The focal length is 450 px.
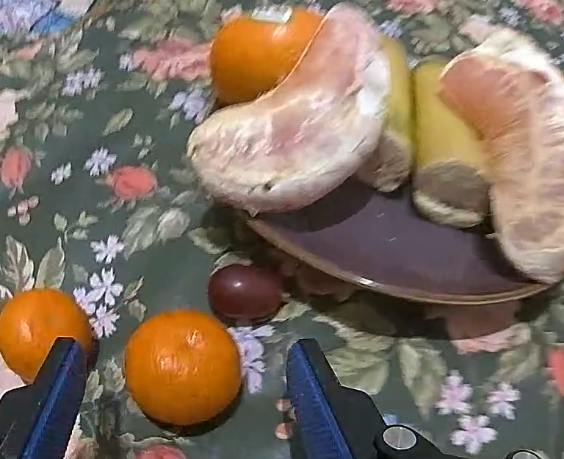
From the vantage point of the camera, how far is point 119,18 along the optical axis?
27.0cm

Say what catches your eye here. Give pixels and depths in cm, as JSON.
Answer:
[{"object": "small dark round fruit", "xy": [244, 295], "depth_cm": 15.8}, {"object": "floral tablecloth", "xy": [527, 378], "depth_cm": 14.8}]

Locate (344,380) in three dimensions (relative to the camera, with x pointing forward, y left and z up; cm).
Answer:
(15.0, -2.3, -5.1)

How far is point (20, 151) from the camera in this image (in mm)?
198

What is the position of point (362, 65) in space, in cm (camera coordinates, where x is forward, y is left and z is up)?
(17.0, -3.4, 6.3)

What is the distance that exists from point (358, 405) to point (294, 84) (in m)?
0.121

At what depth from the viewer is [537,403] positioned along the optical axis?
14.1 cm

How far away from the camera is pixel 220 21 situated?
311 mm

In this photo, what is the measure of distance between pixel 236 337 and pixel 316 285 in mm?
38

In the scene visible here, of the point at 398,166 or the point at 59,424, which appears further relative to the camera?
the point at 398,166

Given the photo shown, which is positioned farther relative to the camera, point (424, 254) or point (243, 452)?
point (424, 254)

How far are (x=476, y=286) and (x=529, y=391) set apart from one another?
0.152 ft

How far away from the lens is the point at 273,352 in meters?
0.157

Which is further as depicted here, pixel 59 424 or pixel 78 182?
pixel 78 182

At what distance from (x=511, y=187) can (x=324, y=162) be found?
0.074 meters

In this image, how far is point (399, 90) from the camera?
20.8cm

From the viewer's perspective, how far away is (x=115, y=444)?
0.128 m

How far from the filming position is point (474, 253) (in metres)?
0.175
